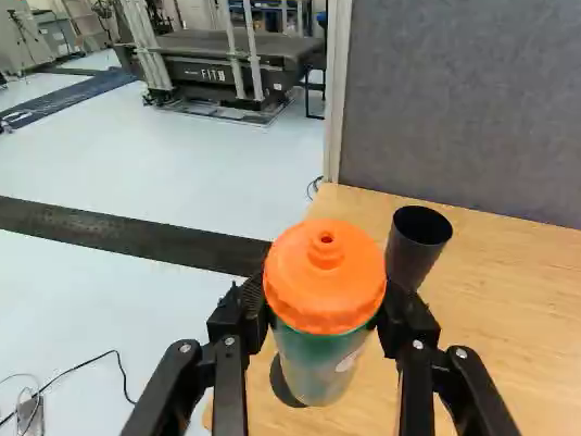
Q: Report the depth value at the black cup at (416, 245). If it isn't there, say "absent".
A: 0.35 metres.
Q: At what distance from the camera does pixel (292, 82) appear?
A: 2.57 metres.
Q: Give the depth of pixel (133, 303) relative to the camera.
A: 1.32 metres.
